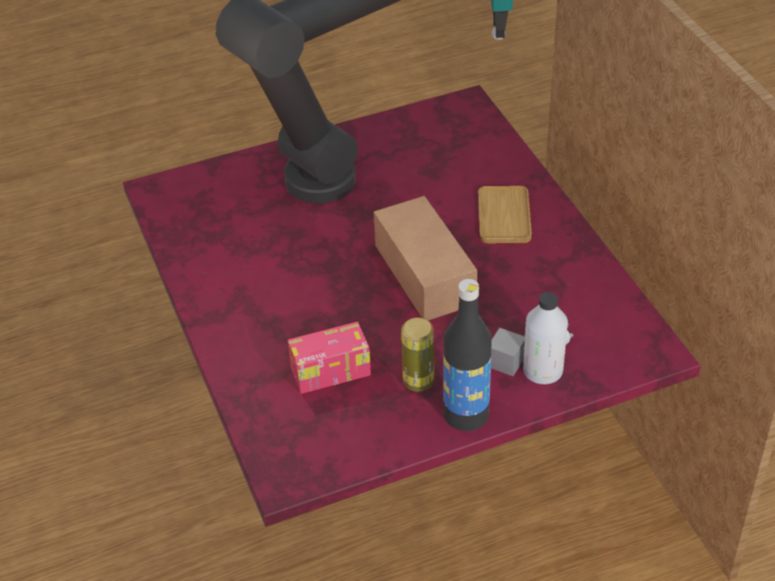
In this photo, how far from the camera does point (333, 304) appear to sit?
2444 millimetres

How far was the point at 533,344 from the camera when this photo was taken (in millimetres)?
2237

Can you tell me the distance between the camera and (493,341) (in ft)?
7.542

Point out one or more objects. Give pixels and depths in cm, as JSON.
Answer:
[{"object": "box", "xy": [329, 357], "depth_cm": 225.5}, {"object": "bottle", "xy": [545, 340], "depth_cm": 221.9}]

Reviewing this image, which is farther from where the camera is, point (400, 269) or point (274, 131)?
point (274, 131)

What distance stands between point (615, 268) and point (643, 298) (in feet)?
0.292

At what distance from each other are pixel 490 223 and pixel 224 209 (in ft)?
1.714

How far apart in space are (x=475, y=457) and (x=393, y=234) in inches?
34.72

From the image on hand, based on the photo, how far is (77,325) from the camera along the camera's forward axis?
349.4cm

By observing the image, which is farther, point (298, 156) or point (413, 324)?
point (298, 156)

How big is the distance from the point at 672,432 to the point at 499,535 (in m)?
0.446

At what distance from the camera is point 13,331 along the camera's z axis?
3.486 m

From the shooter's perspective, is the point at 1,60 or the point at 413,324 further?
the point at 1,60

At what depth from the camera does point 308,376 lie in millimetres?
2269

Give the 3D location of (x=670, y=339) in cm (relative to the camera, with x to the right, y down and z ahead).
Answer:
(49.8, 8.6, 235.9)

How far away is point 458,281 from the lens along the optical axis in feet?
7.782

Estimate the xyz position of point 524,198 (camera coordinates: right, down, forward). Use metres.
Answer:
(0.269, -0.182, 2.634)

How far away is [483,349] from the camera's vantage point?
2099 millimetres
